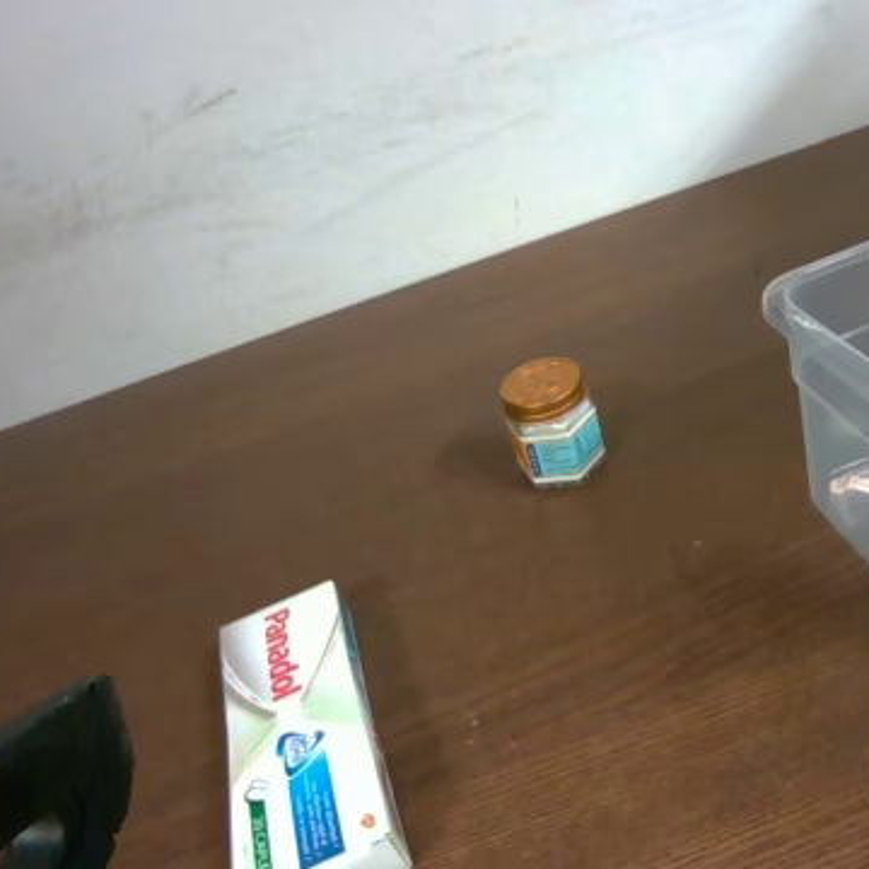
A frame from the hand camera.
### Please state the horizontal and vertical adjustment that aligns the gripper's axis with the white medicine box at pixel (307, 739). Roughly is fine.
7 centimeters left, 14 centimeters down

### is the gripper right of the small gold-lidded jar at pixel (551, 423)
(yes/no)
No

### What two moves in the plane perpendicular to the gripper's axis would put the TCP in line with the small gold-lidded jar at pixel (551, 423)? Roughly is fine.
2 centimeters right, 8 centimeters down

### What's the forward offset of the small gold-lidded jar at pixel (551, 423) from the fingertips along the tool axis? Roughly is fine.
About 26 centimeters

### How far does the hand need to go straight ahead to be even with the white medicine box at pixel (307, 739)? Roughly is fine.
About 12 centimeters

